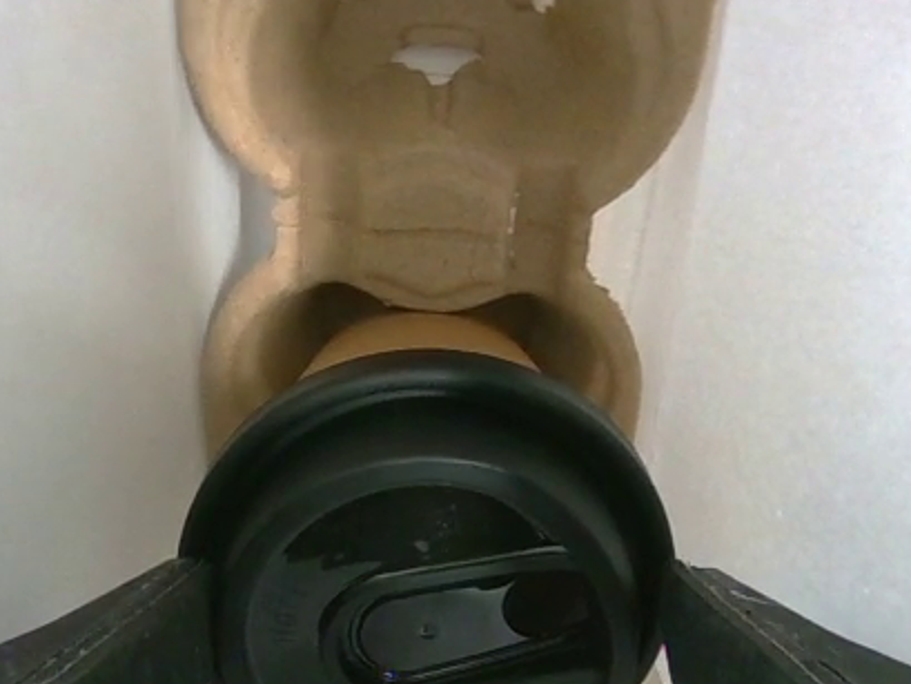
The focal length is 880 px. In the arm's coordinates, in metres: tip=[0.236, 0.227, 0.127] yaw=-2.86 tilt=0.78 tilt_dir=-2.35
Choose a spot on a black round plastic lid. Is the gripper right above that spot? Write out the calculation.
Black round plastic lid: at (426, 611)
Where the gripper would land: (423, 539)
Offset right in the picture ≈ -0.008 m
Offset up in the picture ≈ -0.006 m
Picture right, in the arm's axes = (cos(yaw), sin(yaw)) = (cos(-2.86), sin(-2.86)) = (-0.961, -0.278)
Picture up, in the arm's axes = (-sin(yaw), cos(yaw)) = (0.278, -0.961)
Move = offset right · picture right + offset up · picture up = -0.008 · (-0.961, -0.278) + (-0.006) · (0.278, -0.961) = (0.006, 0.008) m
Target = tip + move = (0.236, 0.227) + (0.006, 0.008) = (0.242, 0.235) m
Length of the move = √(0.006² + 0.008²) = 0.010 m
Lined up (within 0.02 m)? 0.010 < 0.02, so yes
